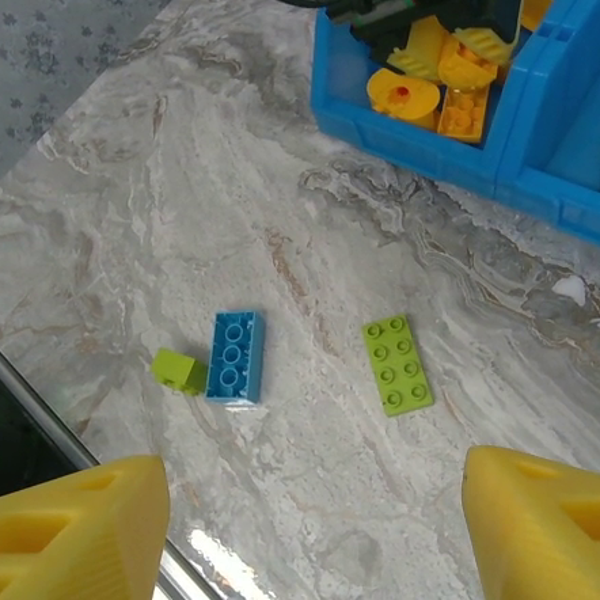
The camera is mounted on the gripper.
(1) If a marble started at the lime brick at (398, 365) and rolled straight toward the left edge of the photo, would it cross the photo's centre line?
Solution: yes
(2) For someone facing the lens head-on, which arm, left or right, would have to reach across their body to touch the lime brick at (398, 365)?
Solution: right
